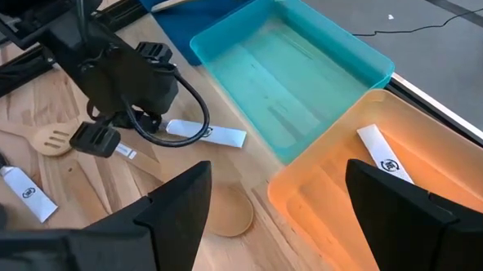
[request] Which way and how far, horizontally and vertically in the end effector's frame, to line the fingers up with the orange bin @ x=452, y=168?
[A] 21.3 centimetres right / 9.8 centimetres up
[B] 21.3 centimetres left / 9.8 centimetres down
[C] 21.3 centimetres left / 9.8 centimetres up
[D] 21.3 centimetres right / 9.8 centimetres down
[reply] D
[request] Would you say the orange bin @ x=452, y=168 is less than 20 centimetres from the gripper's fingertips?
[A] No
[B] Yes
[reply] A
